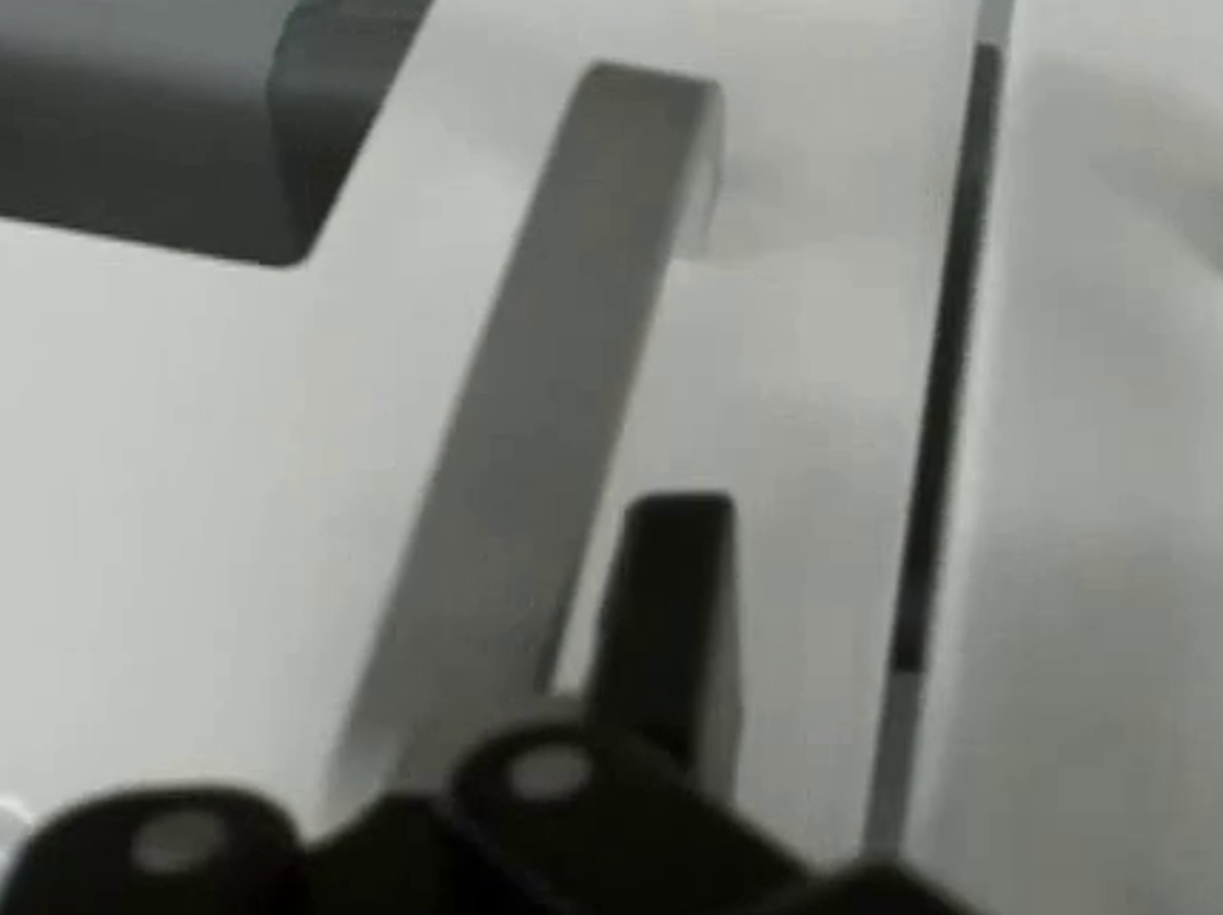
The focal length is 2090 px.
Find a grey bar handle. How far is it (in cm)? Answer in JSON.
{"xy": [474, 622], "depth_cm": 15.7}
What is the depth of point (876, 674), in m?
0.19
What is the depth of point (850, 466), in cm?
20.2
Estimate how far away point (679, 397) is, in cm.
20.5
